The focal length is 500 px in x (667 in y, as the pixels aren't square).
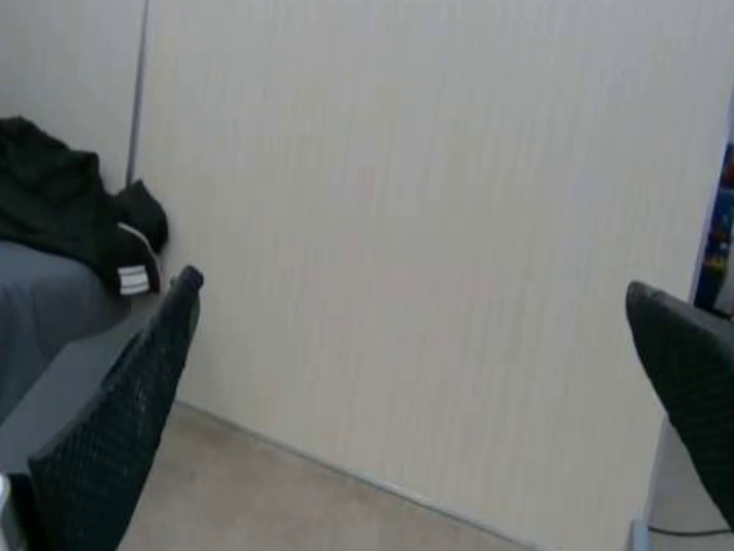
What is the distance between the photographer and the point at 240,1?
1.199 metres

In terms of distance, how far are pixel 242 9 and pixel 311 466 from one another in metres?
0.819

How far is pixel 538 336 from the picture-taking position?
1062 mm

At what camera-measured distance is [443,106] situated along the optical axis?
1092mm

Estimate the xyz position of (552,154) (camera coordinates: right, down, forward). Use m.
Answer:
(0.383, -0.187, 1.039)

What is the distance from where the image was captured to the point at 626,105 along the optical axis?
0.999 m

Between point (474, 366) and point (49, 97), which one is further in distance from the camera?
point (49, 97)

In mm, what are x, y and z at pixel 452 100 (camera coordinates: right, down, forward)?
(184, -280, 1086)

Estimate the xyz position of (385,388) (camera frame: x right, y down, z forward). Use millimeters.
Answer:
(44, 196, 1154)

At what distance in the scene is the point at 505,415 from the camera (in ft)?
3.559

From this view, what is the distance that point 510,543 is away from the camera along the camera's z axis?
107.9cm

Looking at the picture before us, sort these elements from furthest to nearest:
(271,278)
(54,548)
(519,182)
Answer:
(271,278)
(519,182)
(54,548)

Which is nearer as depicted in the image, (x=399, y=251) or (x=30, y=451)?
(x=30, y=451)

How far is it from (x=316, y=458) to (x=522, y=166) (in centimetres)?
69.0

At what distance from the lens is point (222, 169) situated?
4.046ft

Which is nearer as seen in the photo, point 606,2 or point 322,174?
point 606,2

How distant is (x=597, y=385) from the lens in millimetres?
1034

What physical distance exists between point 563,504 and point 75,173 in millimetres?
1265

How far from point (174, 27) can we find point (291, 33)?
1.000ft

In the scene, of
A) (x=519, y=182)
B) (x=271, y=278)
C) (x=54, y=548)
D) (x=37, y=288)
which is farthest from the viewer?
(x=271, y=278)

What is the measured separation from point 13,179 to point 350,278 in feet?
2.537

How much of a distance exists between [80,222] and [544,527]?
1137 mm

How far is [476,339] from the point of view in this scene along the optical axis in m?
1.096
